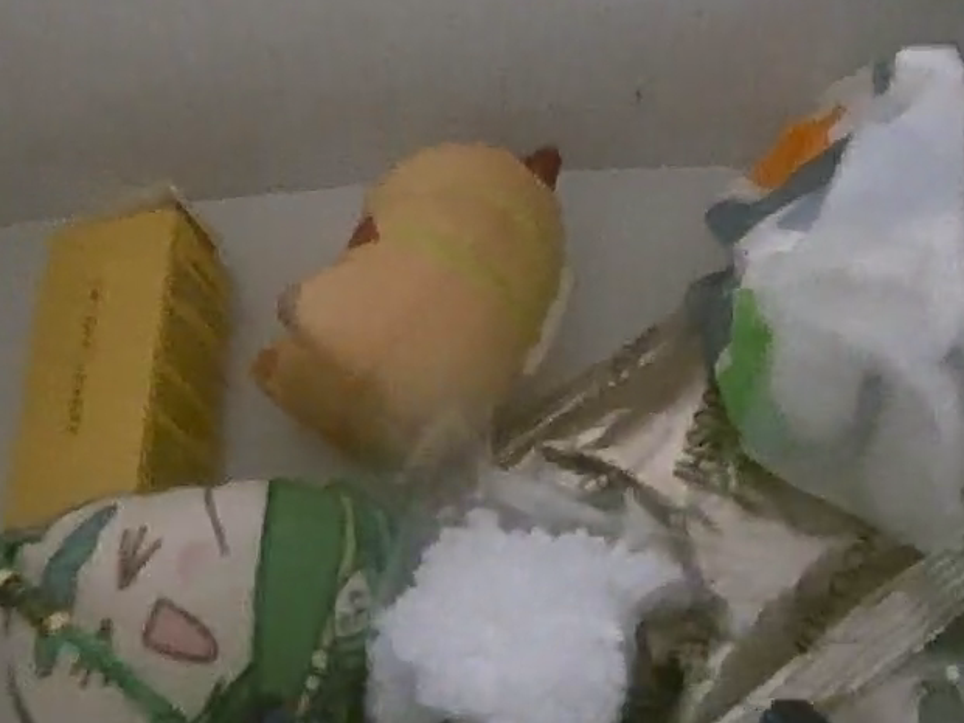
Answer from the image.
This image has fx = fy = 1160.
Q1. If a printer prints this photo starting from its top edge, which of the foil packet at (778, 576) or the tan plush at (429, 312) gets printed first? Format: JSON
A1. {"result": "the tan plush"}

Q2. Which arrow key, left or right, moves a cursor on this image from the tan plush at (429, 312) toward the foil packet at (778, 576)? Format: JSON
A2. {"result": "right"}

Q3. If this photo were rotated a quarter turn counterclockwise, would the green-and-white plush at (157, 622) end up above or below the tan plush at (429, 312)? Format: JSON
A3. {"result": "below"}

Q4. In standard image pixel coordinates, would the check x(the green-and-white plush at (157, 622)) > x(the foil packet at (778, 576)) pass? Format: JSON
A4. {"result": "no"}

